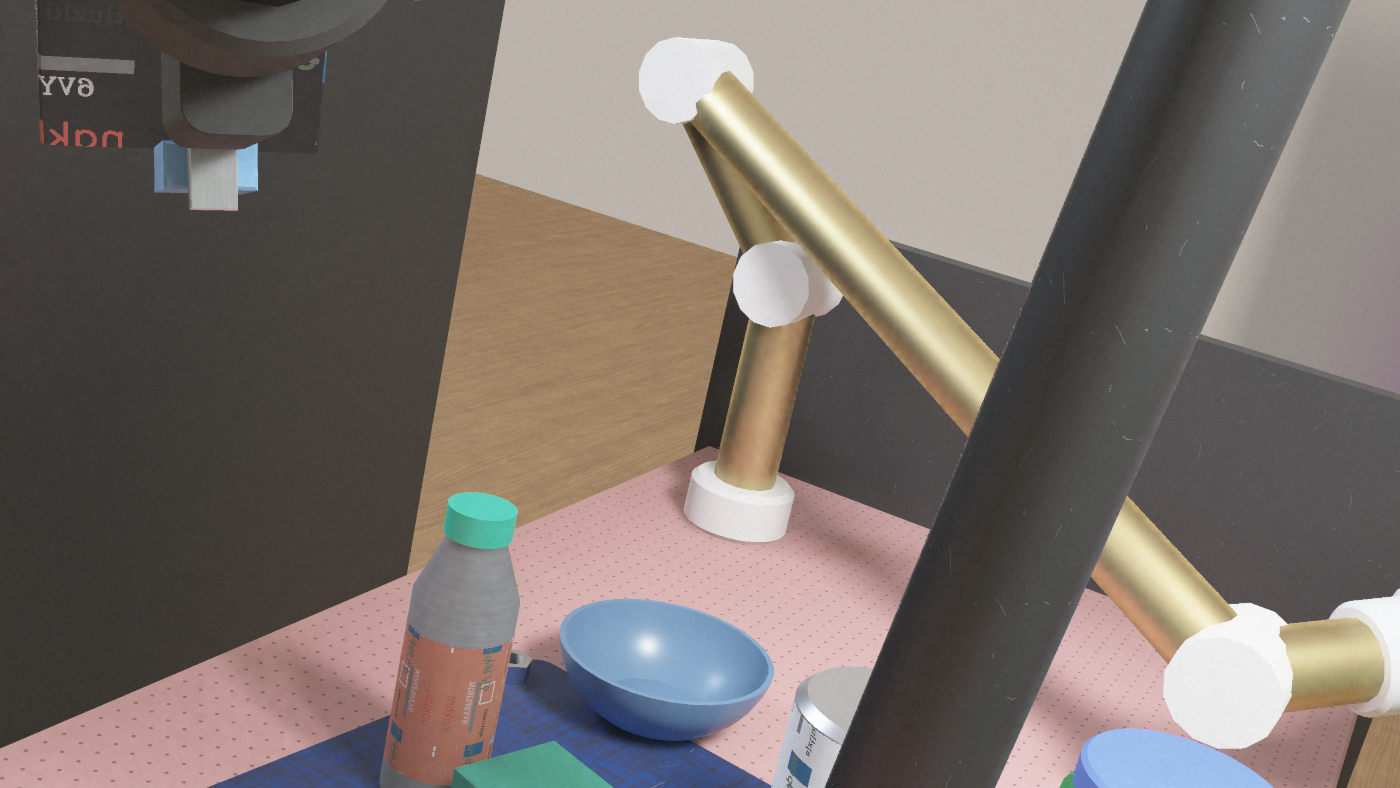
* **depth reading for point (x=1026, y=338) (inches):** 17.2
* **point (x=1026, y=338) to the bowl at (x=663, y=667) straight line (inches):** 18.5
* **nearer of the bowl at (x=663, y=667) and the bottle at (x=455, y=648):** bottle
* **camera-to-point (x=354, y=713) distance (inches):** 30.3
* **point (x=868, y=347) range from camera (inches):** 46.6
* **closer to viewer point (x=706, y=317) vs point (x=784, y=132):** point (x=784, y=132)
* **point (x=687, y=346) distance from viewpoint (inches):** 170.1
